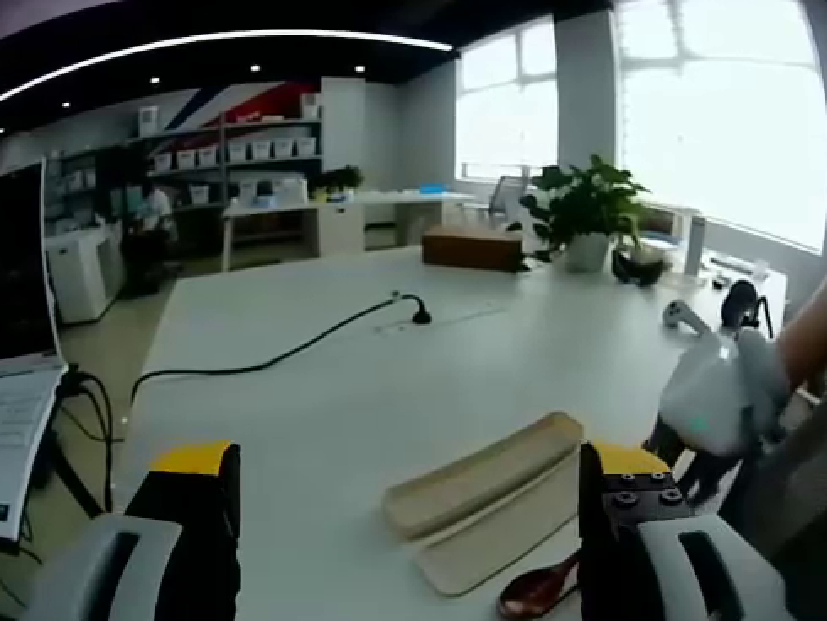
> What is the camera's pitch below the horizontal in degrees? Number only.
23
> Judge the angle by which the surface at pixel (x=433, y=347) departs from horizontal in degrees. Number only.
0
